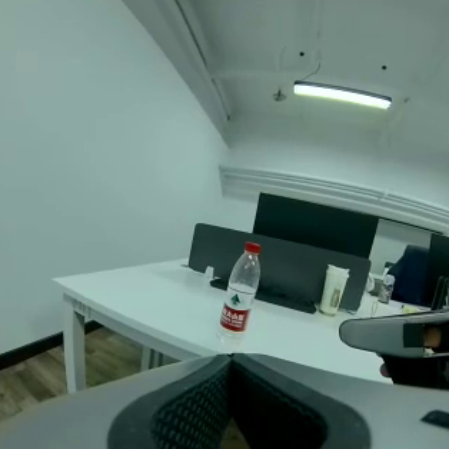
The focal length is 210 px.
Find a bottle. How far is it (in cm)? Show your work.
Position in the image: (245, 275)
Edges: (228, 335), (255, 243)
Size in the image = √((255 − 228)² + (335 − 243)²) = 96 px
Actual size ≈ 21.0 cm
Distance = focal length × actual size ÷ size in the image = 210 × 21.0 ÷ 96 = 45.9 cm
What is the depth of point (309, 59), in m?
2.10
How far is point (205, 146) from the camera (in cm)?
285.6
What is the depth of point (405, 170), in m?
2.94
